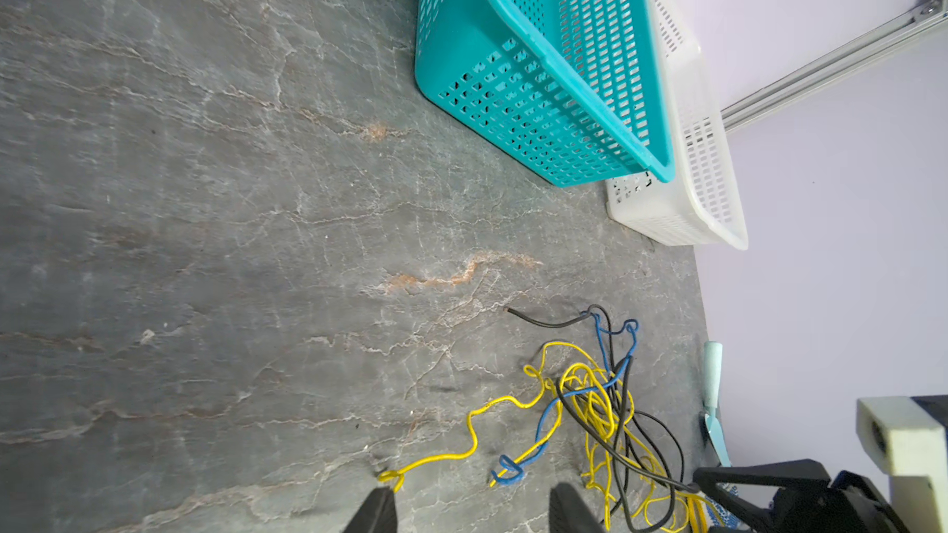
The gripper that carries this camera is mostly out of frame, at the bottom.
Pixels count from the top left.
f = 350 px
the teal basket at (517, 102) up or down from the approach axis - up
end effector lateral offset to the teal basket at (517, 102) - right: 4.2 centimeters
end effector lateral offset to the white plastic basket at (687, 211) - right: 24.5 centimeters
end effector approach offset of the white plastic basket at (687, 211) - 32.2 centimeters
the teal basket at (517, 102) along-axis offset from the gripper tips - 23.7 centimeters
